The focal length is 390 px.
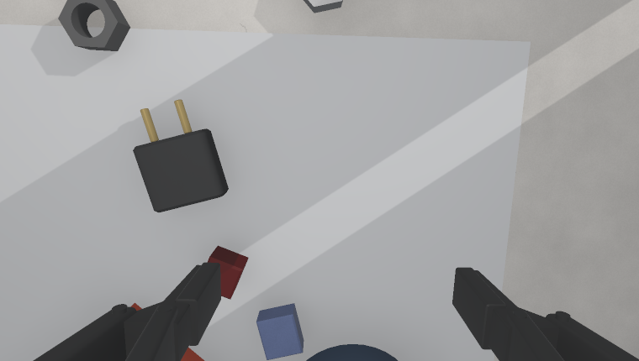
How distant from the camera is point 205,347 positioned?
247 mm

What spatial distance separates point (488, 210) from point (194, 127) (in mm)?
180

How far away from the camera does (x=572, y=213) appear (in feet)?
0.758

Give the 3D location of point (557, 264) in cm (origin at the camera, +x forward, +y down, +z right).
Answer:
(23.7, 5.3, 14.8)

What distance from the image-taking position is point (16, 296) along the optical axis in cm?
24.0

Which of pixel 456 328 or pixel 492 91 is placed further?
pixel 456 328

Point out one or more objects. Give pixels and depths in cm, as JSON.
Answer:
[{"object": "plug", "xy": [180, 165], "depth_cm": 20.8}, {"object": "nut", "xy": [320, 0], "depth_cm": 19.6}, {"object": "block", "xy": [280, 332], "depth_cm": 22.8}]

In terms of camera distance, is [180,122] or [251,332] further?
[251,332]

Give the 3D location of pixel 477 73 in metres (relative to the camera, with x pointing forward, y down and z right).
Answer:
(0.215, -0.061, 0.089)

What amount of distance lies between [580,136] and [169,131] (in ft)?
0.783

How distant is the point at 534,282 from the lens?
239mm

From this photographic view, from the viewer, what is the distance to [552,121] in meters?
0.221

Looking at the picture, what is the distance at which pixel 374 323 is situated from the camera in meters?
0.244

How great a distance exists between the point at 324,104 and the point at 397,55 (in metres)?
0.048

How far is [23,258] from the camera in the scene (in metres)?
0.236

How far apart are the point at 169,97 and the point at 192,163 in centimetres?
4.2

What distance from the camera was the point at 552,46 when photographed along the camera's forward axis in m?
0.213
